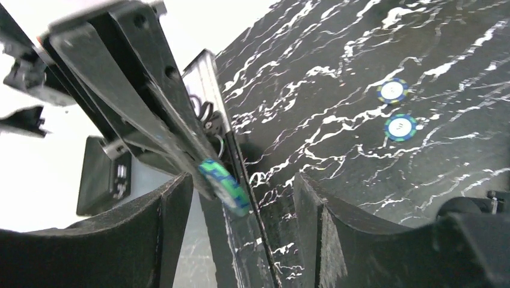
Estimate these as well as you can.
Q1. Along the approach direction, how far is the round blue chip near <400, 124> past the fingertips? Answer in mm. No need to be exact. Leave out the unit.
A1. 169

Q2. What's the lateral misalignment of the round blue chip near <400, 124> relative to the jaws? Answer in mm. No need to be exact.
A2. 211 to the right

